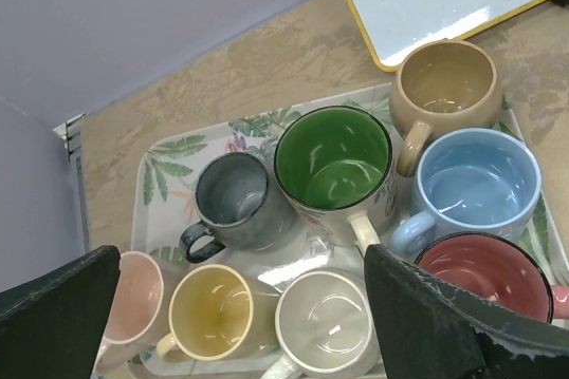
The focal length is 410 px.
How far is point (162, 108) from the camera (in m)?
0.61
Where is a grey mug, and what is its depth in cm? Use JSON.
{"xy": [228, 205], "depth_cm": 46.0}
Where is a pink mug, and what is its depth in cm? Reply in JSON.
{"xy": [482, 263], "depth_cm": 30.9}
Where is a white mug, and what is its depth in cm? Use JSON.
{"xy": [325, 328], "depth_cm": 40.1}
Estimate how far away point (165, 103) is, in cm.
61.3
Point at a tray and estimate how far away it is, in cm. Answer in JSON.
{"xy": [171, 165], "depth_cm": 55.6}
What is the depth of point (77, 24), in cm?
55.2
